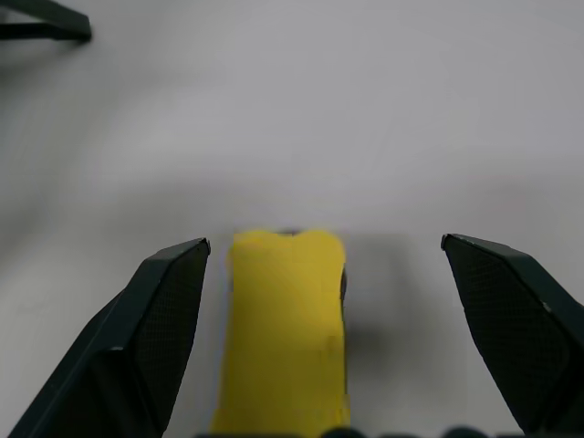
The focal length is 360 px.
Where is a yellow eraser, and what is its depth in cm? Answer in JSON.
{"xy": [283, 329], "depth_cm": 9.6}
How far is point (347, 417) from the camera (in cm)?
8.8
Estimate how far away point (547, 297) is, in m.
0.065
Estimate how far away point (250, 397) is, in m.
0.089
